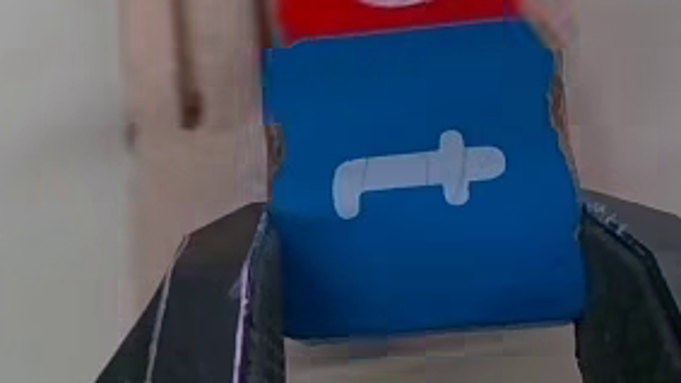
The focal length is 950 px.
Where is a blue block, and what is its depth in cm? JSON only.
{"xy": [388, 254], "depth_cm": 9.4}
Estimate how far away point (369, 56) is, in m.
0.10
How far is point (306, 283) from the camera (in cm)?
9.5
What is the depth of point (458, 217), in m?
0.09
